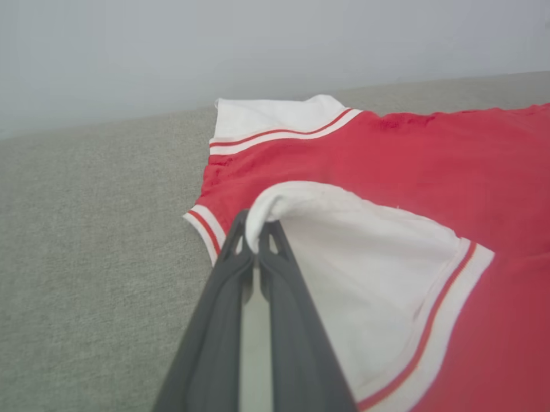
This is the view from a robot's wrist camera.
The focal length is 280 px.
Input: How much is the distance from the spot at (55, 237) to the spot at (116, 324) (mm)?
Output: 88 mm
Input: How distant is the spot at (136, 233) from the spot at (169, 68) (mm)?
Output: 342 mm
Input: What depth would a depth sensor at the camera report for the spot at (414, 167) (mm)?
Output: 248 mm
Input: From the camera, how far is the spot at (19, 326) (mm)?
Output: 153 mm
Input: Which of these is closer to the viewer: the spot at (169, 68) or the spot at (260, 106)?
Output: The spot at (260, 106)
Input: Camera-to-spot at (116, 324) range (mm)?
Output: 157 mm
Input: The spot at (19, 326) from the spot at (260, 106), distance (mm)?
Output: 256 mm
